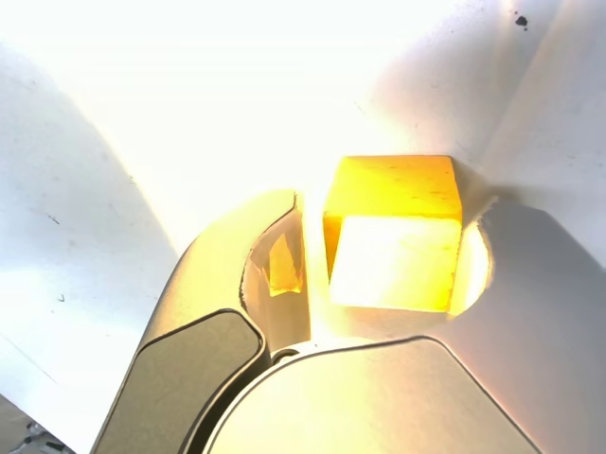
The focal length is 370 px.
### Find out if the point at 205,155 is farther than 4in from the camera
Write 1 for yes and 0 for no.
1

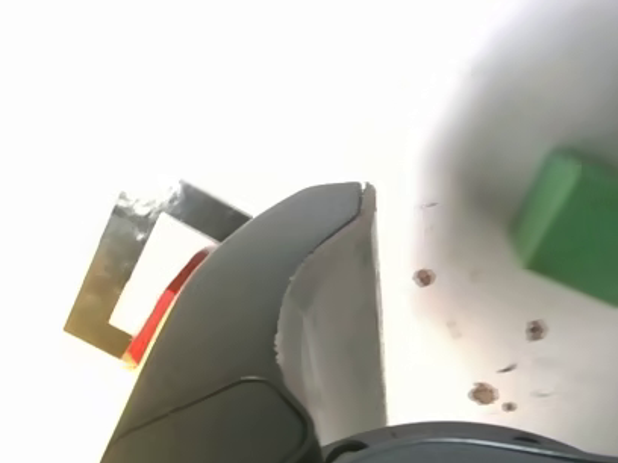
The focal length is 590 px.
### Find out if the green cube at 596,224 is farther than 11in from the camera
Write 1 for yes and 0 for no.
0

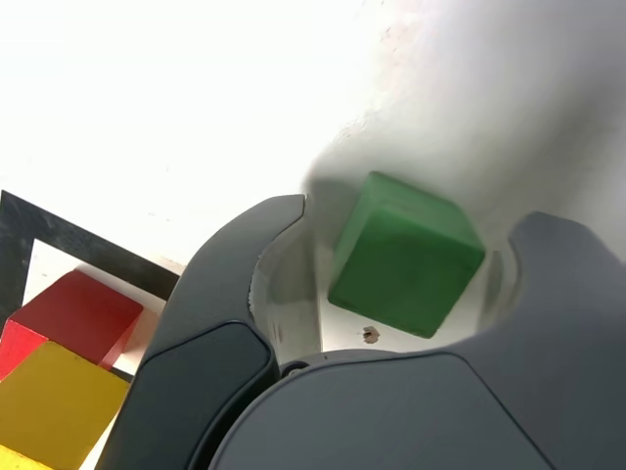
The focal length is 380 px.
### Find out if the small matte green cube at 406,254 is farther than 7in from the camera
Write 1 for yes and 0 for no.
0

